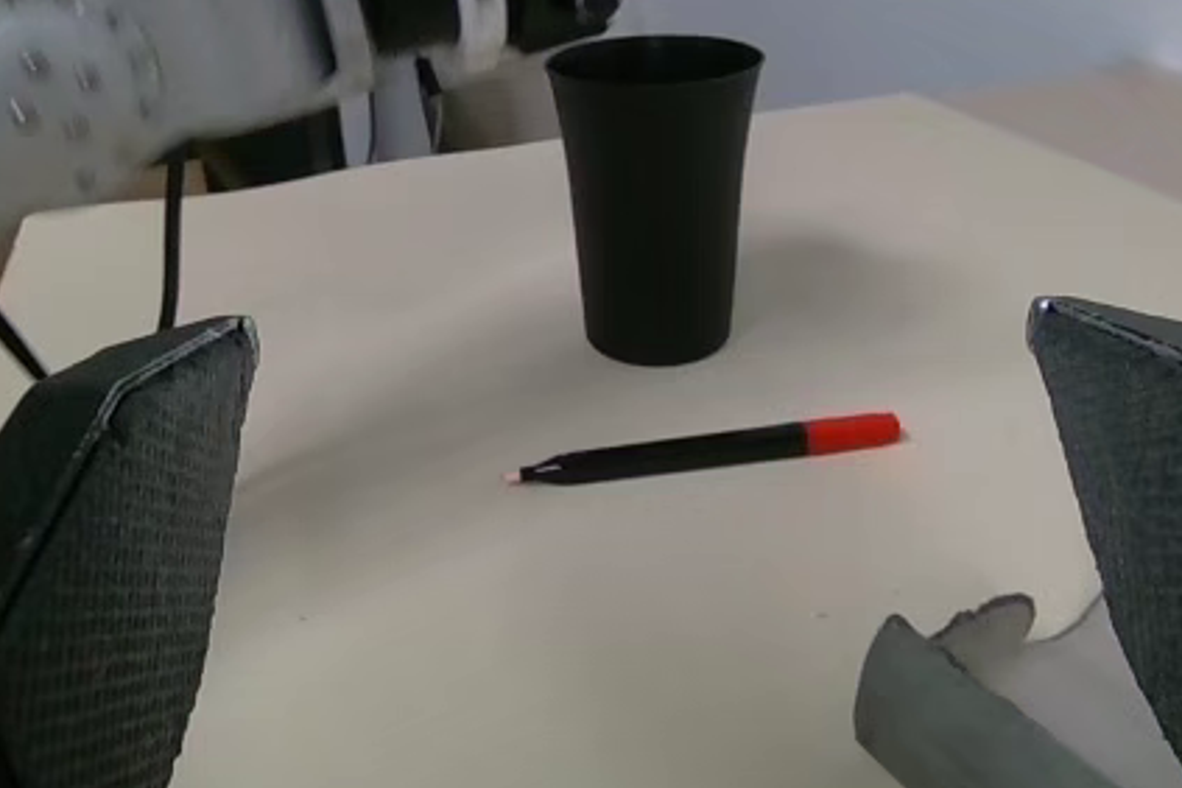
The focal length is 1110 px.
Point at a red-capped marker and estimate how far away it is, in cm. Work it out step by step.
Position in the image: (862, 431)
Edges: (506, 475), (900, 427)
Apparent size = √((900 - 506)² + (475 - 427)²) = 397 px
Actual size ≈ 13.3 cm
Depth = focal length · actual size / apparent size = 1110 · 13.3 / 397 = 37.2 cm
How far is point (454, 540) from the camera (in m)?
0.337
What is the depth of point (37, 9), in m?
0.242
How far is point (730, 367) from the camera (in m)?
0.426
